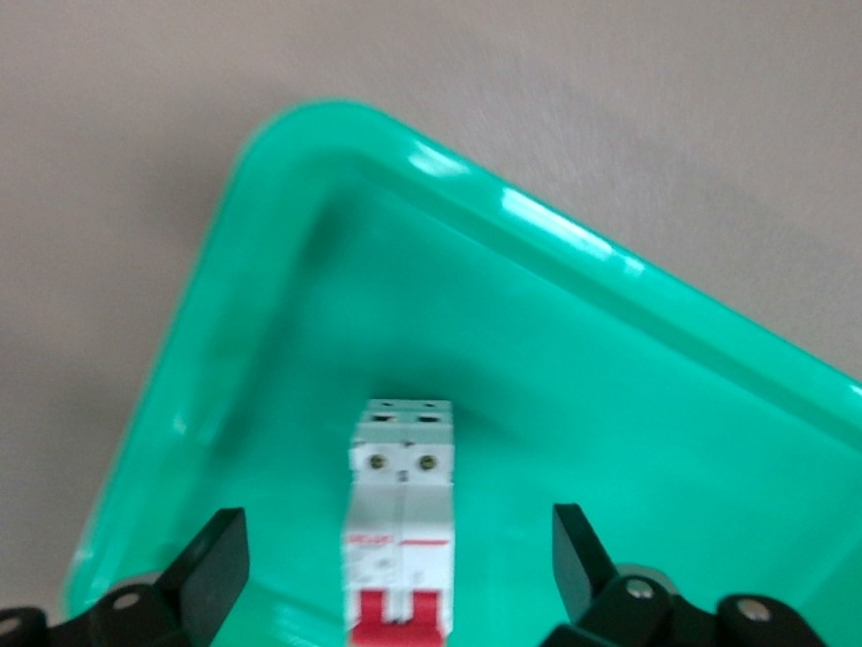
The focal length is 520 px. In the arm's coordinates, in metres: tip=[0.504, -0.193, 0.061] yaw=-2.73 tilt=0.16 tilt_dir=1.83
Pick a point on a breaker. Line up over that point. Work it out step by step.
Breaker: pixel (400, 538)
Where the gripper would land: (401, 499)
Gap right in the image ~ 0.000 m
Gap up in the image ~ -0.008 m
Image right, in the arm's axes = (cos(yaw), sin(yaw)) = (cos(-2.73), sin(-2.73)) = (-0.916, -0.400)
Image up, in the arm's axes = (-sin(yaw), cos(yaw)) = (0.400, -0.916)
Move = gap right * image right + gap up * image up = 0.000 * (-0.916, -0.400) + (-0.008) * (0.400, -0.916) = (-0.003, 0.007) m
New position = tip + move = (0.504, -0.193) + (-0.003, 0.007) = (0.501, -0.186) m
Length of the move = sqrt((-0.003)**2 + 0.007**2) = 0.008 m
Already lined up (within 0.02 m)? 0.008 < 0.02, so yes
